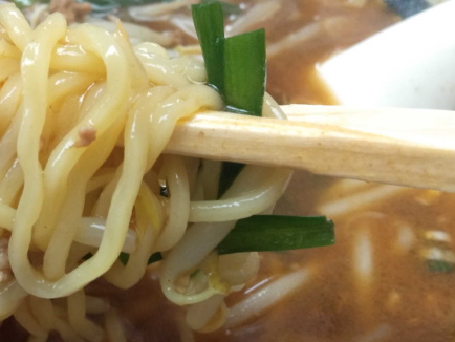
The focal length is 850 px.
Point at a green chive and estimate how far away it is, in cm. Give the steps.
Position in the image: (277, 234)
Endpoints: (219, 242), (332, 229)
Apparent size = √((332 − 219)² + (242 − 229)²) = 114 px
Actual size ≈ 2.1 cm
Depth = focal length × actual size ÷ apparent size = 850 × 2.1 ÷ 114 = 15.7 cm
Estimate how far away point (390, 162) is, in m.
0.137
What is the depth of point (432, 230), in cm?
20.9
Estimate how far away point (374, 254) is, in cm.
20.7
